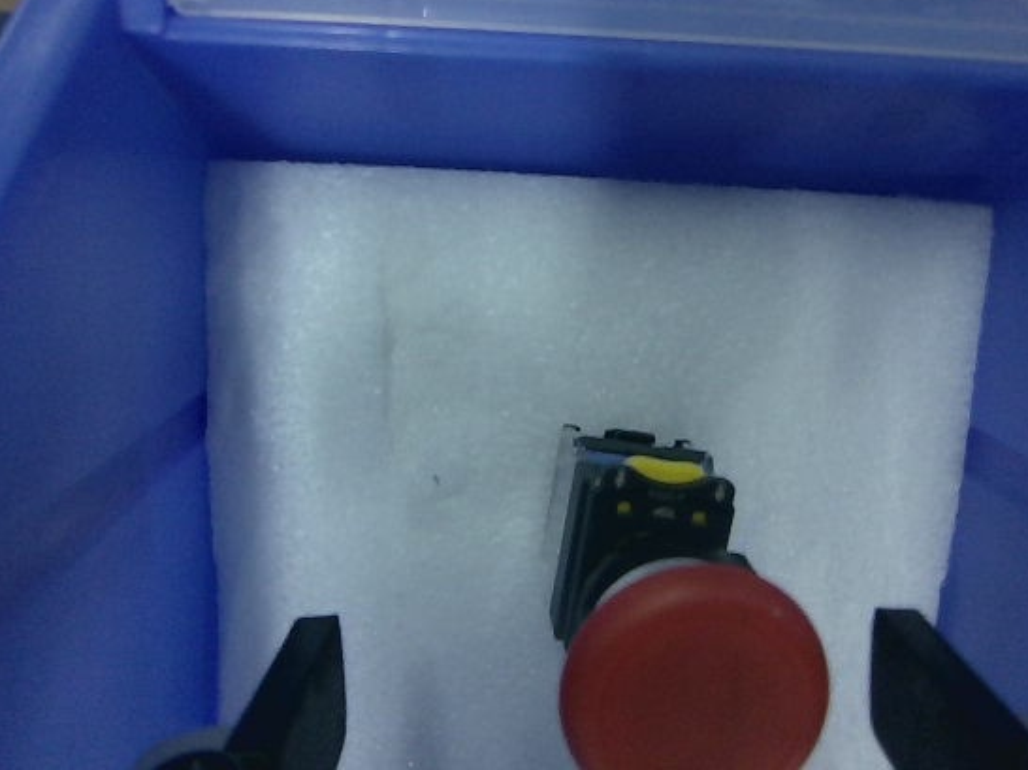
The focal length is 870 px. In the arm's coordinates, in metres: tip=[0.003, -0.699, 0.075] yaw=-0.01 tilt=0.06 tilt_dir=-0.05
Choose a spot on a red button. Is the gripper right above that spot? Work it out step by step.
Red button: pixel (697, 671)
Where the gripper would land: (600, 634)
Gap right in the picture ≈ 0.008 m
Gap up in the picture ≈ 0.013 m (measured parallel to the ground, though from here the point appears below the landing spot)
Picture right, in the arm's axes = (cos(yaw), sin(yaw)) = (cos(-0.01), sin(-0.01)) = (1.000, -0.010)
Picture up, in the arm's axes = (-sin(yaw), cos(yaw)) = (0.010, 1.000)
Move = gap right * picture right + gap up * picture up = 0.008 * (1.000, -0.010) + 0.013 * (0.010, 1.000) = (0.008, 0.013) m
New position = tip + move = (0.003, -0.699) + (0.008, 0.013) = (0.011, -0.686) m
Distance to move = sqrt(0.008^2 + 0.013^2) = 0.015 m
Lined up (within 0.02 m)? 0.015 < 0.02, so yes
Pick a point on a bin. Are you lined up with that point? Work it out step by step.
Bin: pixel (541, 40)
Where the gripper would land: (600, 634)
Gap right in the picture ≈ -0.009 m
Gap up in the picture ≈ 0.106 m
Picture right, in the arm's axes = (cos(yaw), sin(yaw)) = (cos(-0.01), sin(-0.01)) = (1.000, -0.010)
Picture up, in the arm's axes = (-sin(yaw), cos(yaw)) = (0.010, 1.000)
Move = gap right * picture right + gap up * picture up = -0.009 * (1.000, -0.010) + 0.106 * (0.010, 1.000) = (-0.008, 0.106) m
New position = tip + move = (0.003, -0.699) + (-0.008, 0.106) = (-0.005, -0.593) m
Distance to move = sqrt((-0.008)^2 + 0.106^2) = 0.106 m
Lined up (within 0.02 m)? 0.106 >= 0.02, so no
